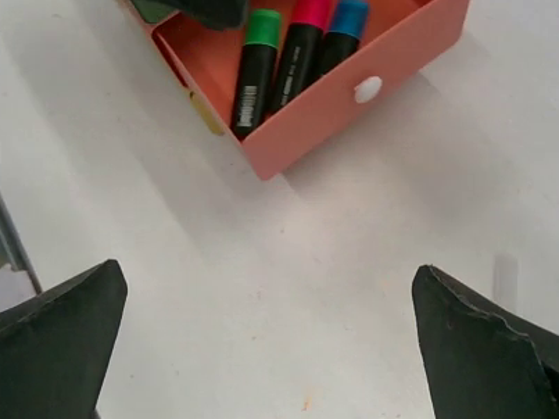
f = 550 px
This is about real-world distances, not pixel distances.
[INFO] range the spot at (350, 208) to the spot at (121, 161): 0.218 meters
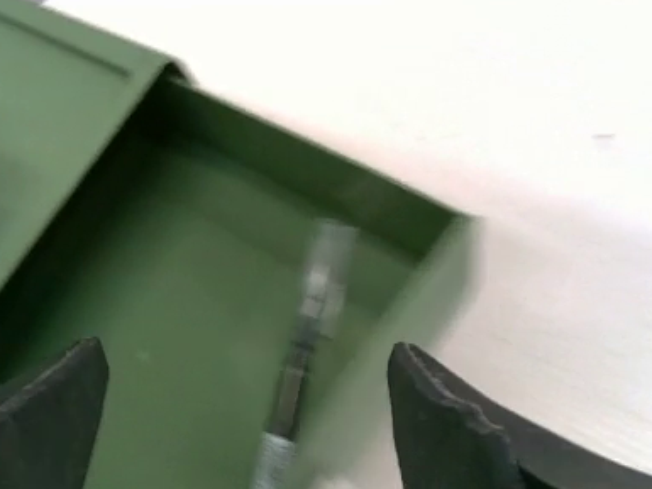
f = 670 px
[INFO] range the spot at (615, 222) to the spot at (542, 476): 0.341 meters
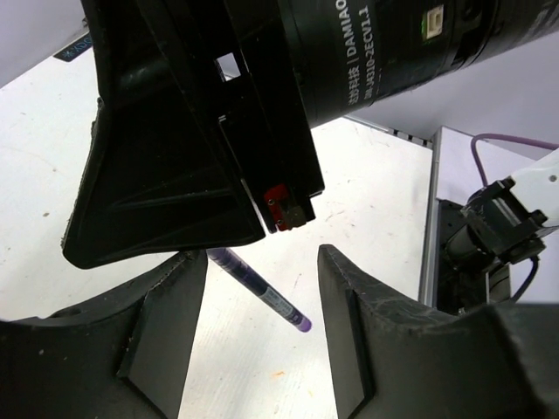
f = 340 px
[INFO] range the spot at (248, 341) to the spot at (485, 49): 0.352 meters
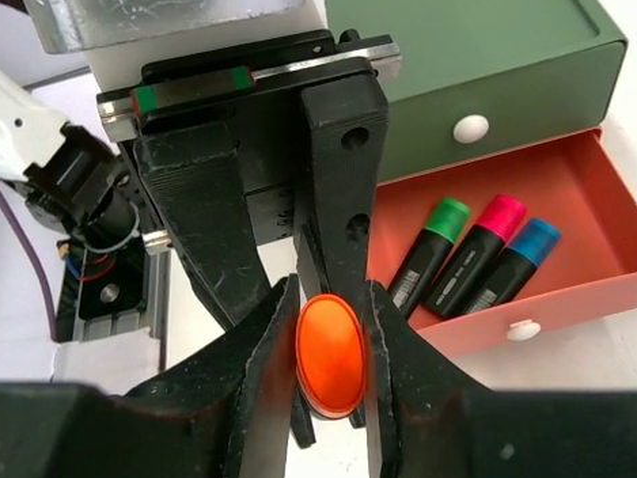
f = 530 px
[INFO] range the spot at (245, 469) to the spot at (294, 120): 0.081 meters
